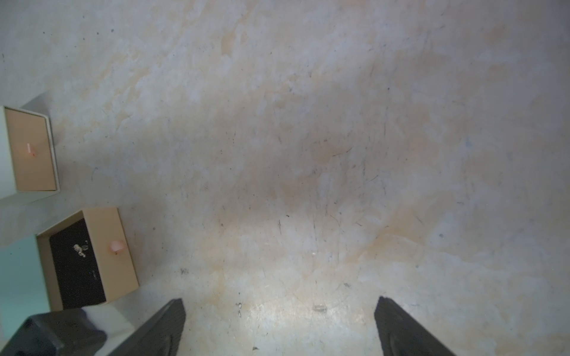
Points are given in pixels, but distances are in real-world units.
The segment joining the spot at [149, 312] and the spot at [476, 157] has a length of 308 mm.
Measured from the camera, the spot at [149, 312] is 208 mm away.
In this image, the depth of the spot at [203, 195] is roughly 188 mm.
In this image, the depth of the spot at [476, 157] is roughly 128 mm.
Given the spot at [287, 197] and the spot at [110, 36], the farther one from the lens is the spot at [110, 36].
